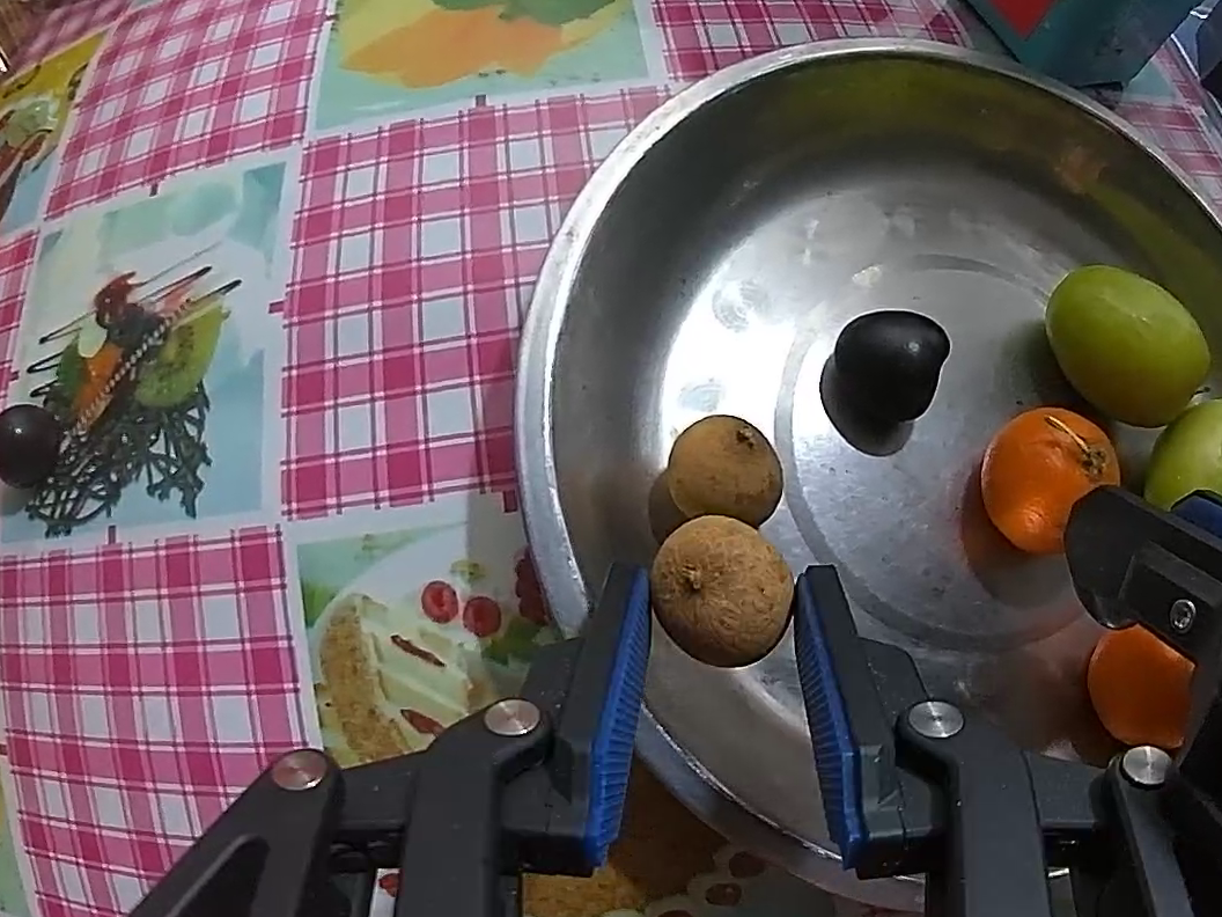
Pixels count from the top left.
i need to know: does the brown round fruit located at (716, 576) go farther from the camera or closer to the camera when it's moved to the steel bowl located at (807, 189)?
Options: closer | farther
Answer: farther
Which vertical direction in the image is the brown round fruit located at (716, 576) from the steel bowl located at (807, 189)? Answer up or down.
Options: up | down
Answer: down
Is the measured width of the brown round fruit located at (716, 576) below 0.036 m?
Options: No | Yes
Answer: Yes
